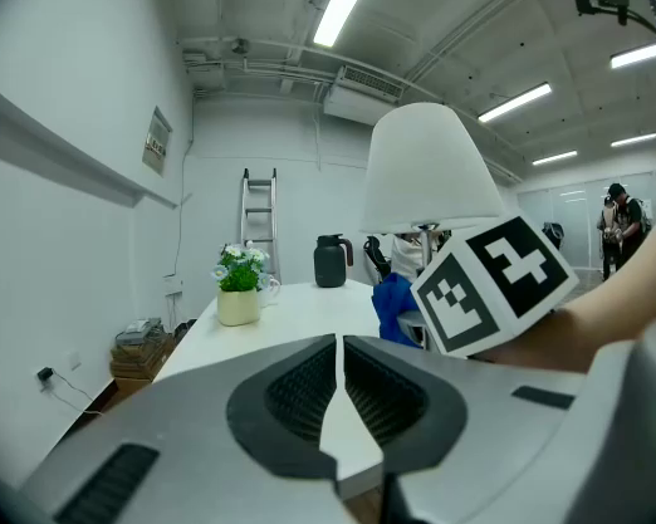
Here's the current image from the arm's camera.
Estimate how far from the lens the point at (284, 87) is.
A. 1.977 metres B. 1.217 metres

A. 1.977 metres

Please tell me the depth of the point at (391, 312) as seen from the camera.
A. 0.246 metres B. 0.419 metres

A. 0.246 metres

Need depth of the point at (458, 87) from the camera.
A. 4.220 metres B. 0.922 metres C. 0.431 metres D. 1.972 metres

D. 1.972 metres

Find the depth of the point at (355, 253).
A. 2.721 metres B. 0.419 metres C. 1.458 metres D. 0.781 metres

A. 2.721 metres

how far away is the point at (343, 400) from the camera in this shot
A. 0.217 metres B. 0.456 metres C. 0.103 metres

A. 0.217 metres

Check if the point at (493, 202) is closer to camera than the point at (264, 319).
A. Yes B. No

A. Yes

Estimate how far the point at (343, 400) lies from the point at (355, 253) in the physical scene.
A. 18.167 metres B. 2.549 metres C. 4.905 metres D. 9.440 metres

B. 2.549 metres

